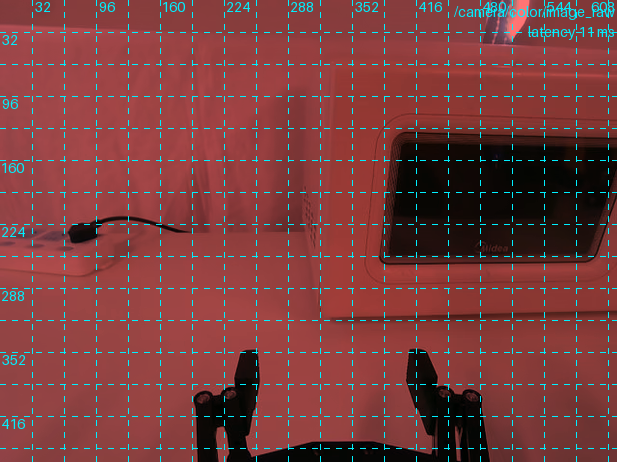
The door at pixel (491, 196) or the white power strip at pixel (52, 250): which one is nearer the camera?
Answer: I'd say the door.
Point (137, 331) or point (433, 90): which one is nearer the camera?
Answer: Point (433, 90), by the look of it.
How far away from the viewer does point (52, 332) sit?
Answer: 0.373 metres or so.
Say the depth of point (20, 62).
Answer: Looks like 0.568 metres.
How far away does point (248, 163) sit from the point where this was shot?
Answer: Close to 0.652 metres.
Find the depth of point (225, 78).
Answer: Its depth is about 0.604 metres.
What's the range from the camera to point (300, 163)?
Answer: Point (300, 163) sits about 0.661 metres away.
